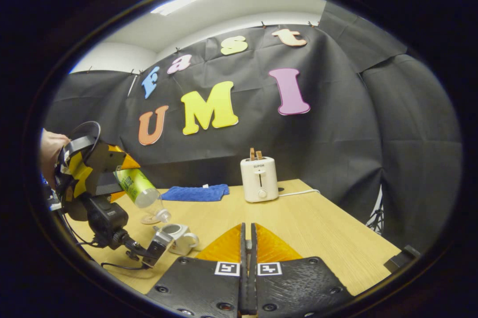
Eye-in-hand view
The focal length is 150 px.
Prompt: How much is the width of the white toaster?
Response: Approximately 124 millimetres.

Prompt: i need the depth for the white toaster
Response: Approximately 498 millimetres.

